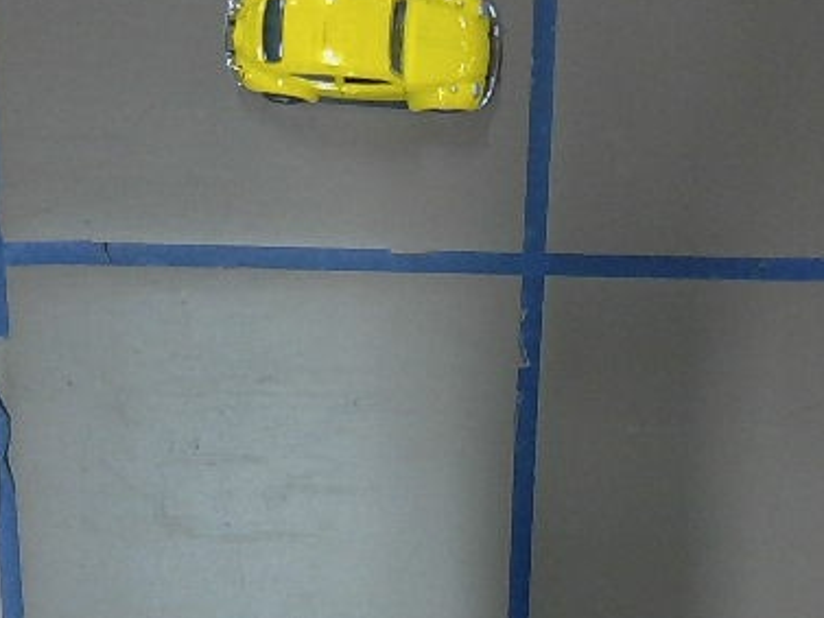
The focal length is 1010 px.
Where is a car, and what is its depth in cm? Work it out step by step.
Pixel: (307, 42)
Endpoints: (227, 35), (499, 52)
Span in the image = √((499 - 227)² + (52 - 35)²) = 273 px
Real span ≈ 11.3 cm
Depth = focal length · real span / span in the image = 1010 · 11.3 / 273 = 41.8 cm
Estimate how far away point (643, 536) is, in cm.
48.0
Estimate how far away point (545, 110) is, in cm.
44.2
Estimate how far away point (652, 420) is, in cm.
46.8
